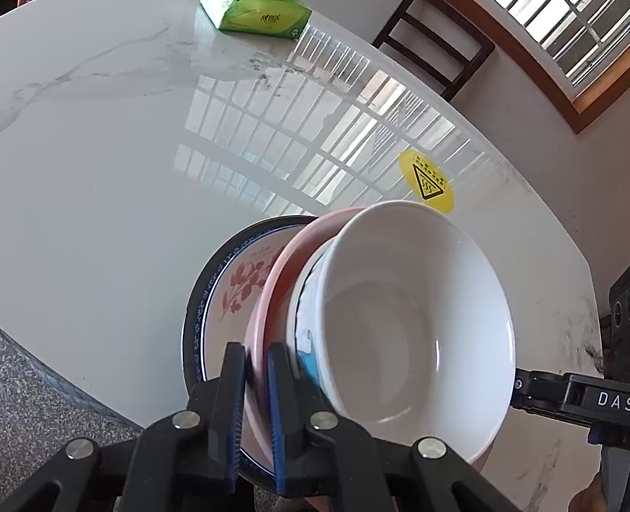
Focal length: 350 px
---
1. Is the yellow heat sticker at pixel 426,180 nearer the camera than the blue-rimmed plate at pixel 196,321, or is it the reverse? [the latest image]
blue-rimmed plate
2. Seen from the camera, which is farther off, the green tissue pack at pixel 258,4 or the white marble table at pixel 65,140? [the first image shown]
green tissue pack
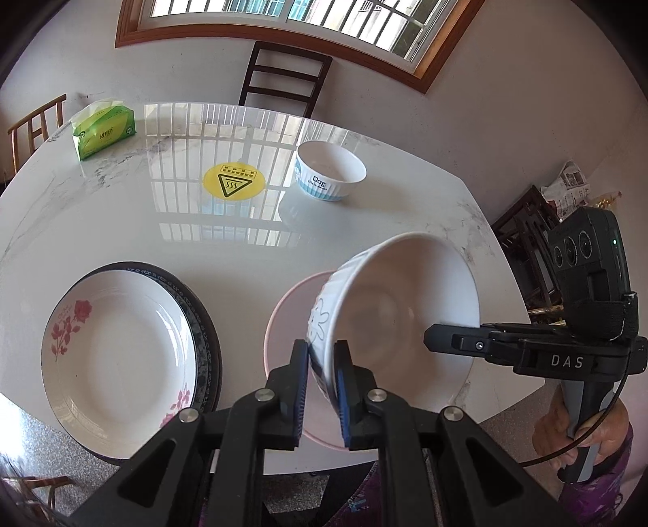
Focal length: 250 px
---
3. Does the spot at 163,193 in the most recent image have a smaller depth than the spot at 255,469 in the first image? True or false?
false
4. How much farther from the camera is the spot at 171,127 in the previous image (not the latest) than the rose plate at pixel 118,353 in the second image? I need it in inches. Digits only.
4.0
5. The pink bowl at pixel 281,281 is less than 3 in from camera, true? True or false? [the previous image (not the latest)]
false
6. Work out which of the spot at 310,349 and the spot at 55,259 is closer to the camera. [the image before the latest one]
spot at 310,349
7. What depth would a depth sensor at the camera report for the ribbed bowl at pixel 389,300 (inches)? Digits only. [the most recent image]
6.3
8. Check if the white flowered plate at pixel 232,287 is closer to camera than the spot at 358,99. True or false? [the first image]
true
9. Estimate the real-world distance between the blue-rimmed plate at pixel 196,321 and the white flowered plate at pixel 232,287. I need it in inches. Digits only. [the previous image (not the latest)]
1.3
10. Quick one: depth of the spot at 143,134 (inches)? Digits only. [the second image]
13.5
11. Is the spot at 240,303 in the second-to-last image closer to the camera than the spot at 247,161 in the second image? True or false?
true
